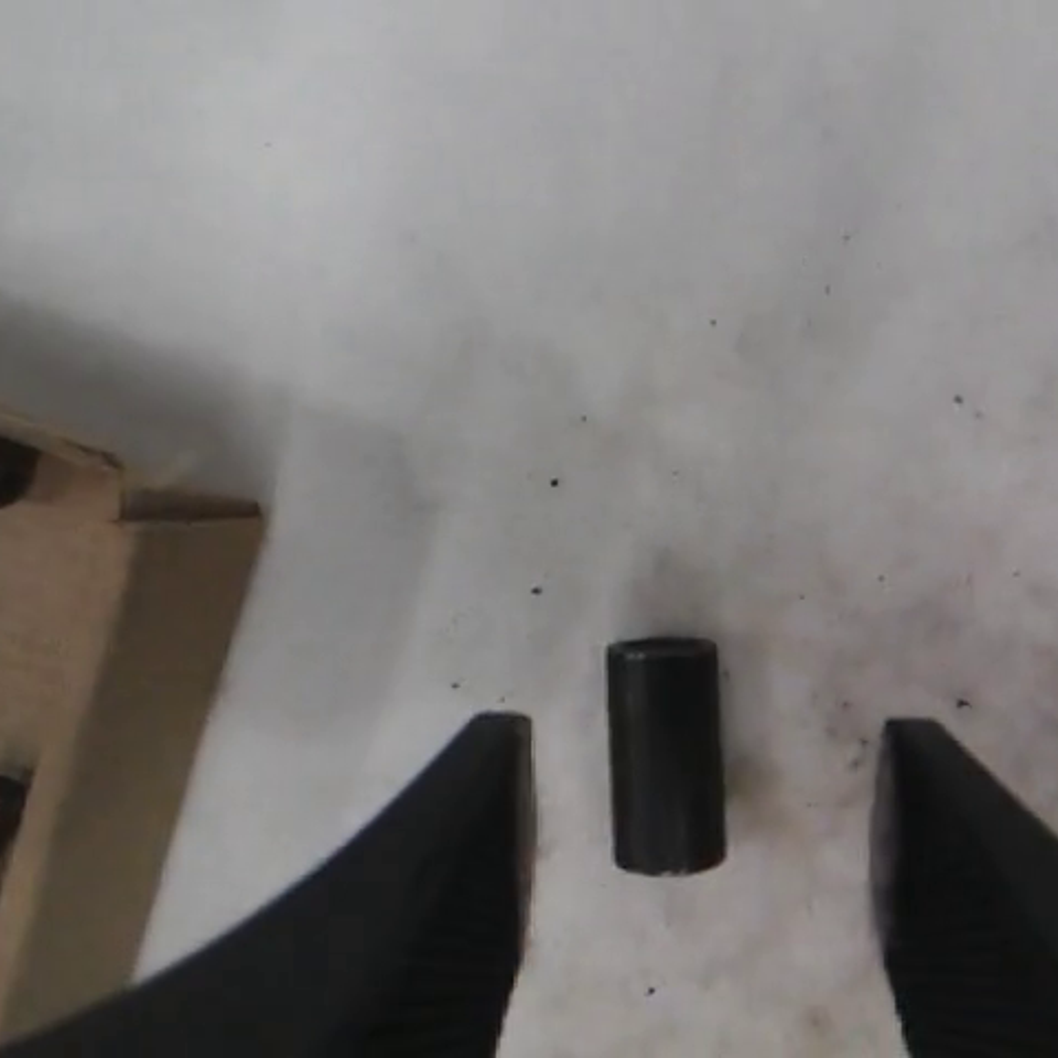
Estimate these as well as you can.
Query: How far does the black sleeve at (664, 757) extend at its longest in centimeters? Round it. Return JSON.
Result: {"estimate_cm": 4}
